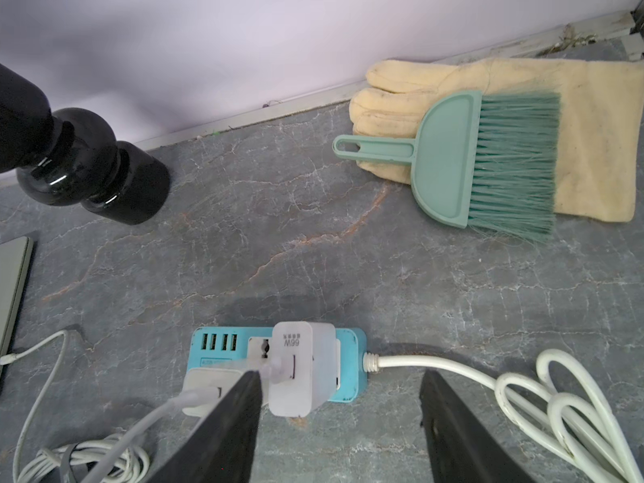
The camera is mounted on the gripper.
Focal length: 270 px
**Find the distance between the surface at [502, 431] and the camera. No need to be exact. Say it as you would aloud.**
Nineteen centimetres

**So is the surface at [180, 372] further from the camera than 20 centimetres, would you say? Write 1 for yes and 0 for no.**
1

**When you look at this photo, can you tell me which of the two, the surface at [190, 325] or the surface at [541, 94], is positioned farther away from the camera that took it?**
The surface at [190, 325]

